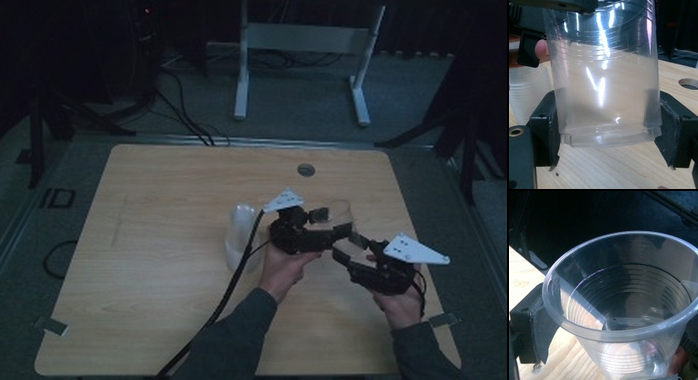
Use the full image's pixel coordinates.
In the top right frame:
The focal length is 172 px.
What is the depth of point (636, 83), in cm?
7.7
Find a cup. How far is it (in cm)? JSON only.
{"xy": [603, 75], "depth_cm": 7.5}
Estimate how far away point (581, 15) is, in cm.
7.1
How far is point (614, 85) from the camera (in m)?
0.075
